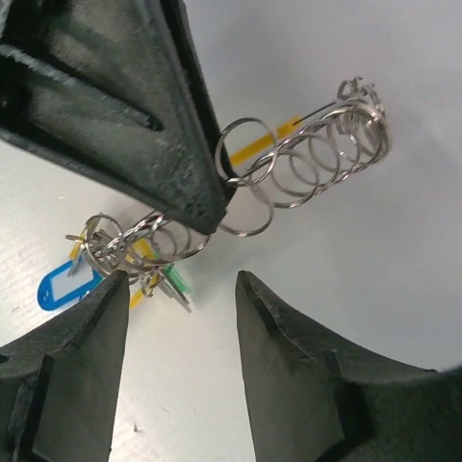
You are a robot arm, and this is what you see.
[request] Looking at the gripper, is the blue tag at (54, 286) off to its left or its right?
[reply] I'm going with left.
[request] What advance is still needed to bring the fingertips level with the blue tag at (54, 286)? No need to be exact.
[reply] The blue tag at (54, 286) is 0.04 meters ahead.
